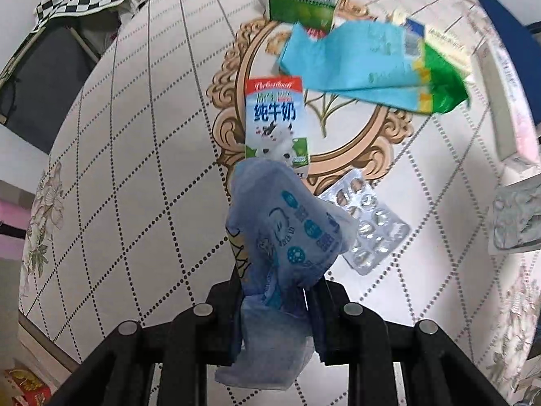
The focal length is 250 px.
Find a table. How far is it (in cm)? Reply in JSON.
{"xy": [131, 172], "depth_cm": 23.4}
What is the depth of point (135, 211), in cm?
22.3
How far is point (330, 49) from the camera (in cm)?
25.9
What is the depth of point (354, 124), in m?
0.239
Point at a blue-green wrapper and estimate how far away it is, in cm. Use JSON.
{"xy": [372, 68], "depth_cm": 23.9}
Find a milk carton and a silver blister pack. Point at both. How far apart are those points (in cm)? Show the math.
Milk carton: at (276, 119), depth ≈ 23.1 cm
Silver blister pack: at (372, 225), depth ≈ 21.3 cm
Difference in the image plane ≈ 13.1 cm
Depth difference = 23.1 − 21.3 = 1.8 cm
Straight-line distance = √(difference in the image plane² + depth difference²) = √(13.1² + 1.8²) = 13.2 cm
